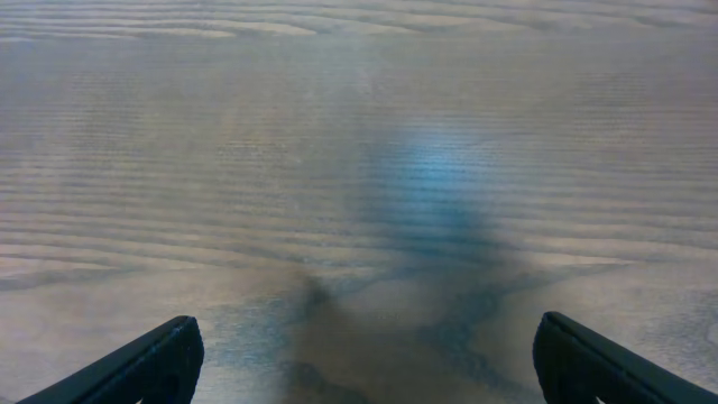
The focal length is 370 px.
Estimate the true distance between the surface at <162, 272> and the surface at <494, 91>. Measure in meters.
0.223 m.
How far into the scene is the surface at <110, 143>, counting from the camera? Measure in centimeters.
22.4 cm.
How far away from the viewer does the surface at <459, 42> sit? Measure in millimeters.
261 mm.
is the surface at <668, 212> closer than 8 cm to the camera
No.
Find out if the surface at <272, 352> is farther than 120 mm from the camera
Yes.
